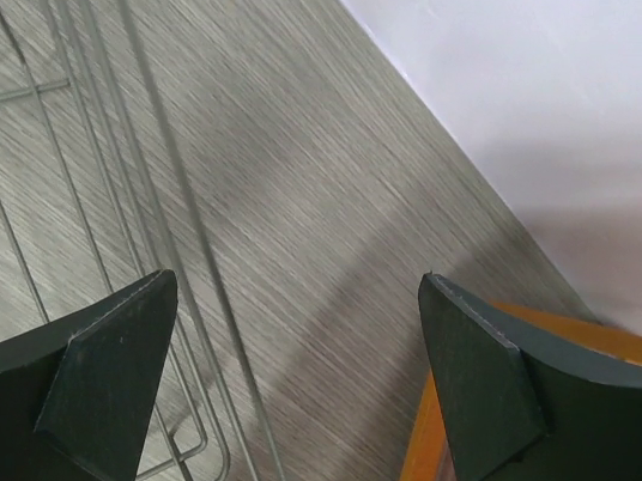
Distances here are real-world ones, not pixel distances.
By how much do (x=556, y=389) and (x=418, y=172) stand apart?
0.251 m

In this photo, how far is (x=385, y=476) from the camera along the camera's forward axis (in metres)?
0.314

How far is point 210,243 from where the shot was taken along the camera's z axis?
0.260m

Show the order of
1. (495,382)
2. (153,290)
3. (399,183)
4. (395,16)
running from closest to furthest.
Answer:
(495,382) < (153,290) < (395,16) < (399,183)

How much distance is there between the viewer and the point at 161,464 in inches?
10.10

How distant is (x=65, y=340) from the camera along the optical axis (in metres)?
0.086

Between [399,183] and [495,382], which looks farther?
[399,183]

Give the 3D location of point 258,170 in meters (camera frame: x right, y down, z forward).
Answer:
(-0.036, -0.041, 0.269)

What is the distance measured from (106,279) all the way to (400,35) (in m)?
0.217

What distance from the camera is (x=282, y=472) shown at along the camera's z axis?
0.283 meters

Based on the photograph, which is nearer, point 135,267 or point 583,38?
point 583,38

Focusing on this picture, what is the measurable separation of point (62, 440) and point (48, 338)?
0.75 inches

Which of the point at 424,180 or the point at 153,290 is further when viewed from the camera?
the point at 424,180

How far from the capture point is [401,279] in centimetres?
31.1

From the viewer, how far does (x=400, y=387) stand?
315 mm

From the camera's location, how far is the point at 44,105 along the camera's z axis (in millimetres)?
224

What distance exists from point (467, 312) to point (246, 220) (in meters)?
0.179

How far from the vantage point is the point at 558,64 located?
22.4cm

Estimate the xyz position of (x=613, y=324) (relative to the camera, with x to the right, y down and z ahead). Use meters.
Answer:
(0.233, 0.067, 0.381)

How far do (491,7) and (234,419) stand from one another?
0.257 metres

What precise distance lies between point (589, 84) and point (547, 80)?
0.065ft

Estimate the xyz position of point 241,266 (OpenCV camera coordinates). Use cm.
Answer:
(-4.6, 1.5, 26.8)

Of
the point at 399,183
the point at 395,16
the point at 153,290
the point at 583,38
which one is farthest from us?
the point at 399,183
